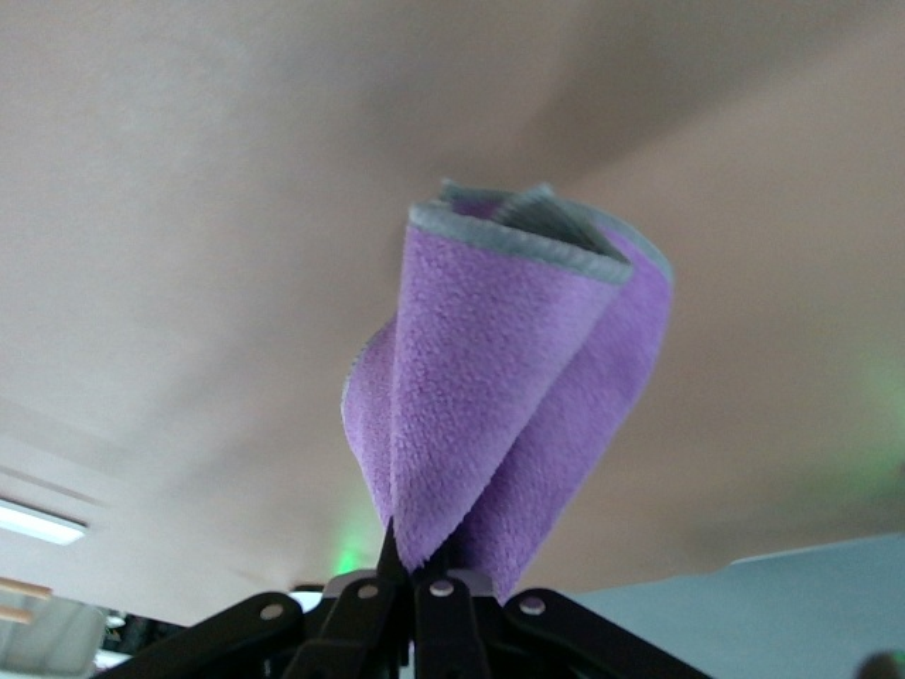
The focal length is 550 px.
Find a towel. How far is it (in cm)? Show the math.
Location: (511, 364)
Opposite edges: (432, 553), (564, 200)
Span in the image = sqrt((564 - 432)^2 + (553 - 200)^2) = 377 px
Actual span: about 9.4 cm
Distance from the camera = focal length * actual span / span in the image = 550 * 9.4 / 377 = 13.7 cm
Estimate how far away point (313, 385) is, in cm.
50.5
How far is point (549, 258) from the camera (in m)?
0.121
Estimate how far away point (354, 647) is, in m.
0.094
